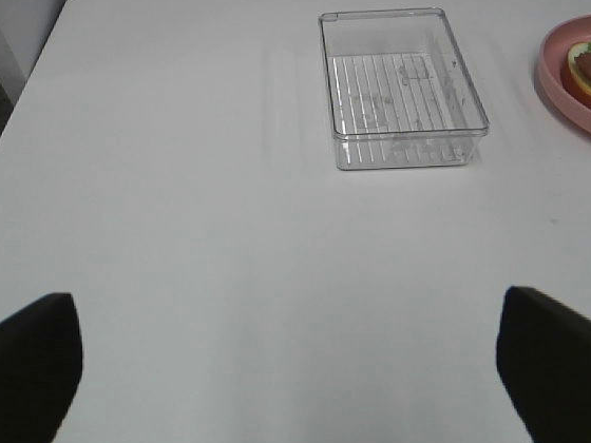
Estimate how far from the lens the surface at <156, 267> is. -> 41.7cm.
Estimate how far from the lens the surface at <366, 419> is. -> 34.7cm.
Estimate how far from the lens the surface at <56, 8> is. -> 63.9cm.
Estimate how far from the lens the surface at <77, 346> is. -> 12.0cm.
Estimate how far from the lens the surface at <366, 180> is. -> 47.0cm.
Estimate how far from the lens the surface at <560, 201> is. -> 45.4cm.
